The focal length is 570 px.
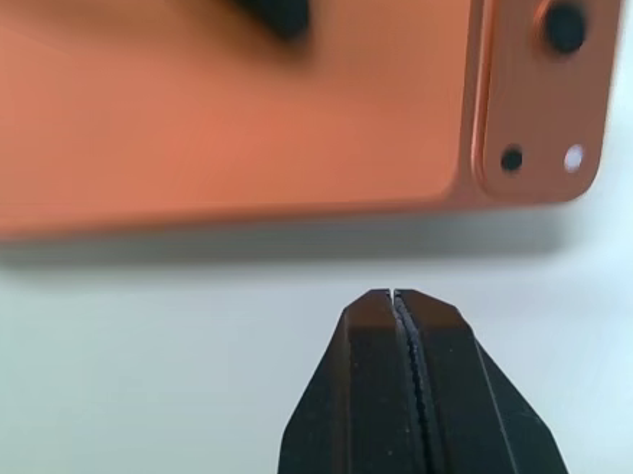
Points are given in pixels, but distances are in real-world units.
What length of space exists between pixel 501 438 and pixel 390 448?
13 mm

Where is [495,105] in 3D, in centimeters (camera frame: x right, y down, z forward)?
(4.5, -3.3, 14.2)

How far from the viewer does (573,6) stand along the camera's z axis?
139 millimetres

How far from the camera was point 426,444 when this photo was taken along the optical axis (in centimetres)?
6.1

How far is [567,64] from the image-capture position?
5.65 inches

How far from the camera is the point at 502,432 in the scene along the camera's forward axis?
6.1 centimetres

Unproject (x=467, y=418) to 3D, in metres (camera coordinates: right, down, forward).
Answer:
(0.017, 0.021, 0.063)

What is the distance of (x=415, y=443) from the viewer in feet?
0.201

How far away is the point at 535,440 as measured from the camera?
0.062 metres

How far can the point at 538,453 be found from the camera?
0.060 m

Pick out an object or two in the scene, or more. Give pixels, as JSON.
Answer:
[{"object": "orange phone", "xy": [247, 69]}]

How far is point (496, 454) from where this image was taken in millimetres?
59
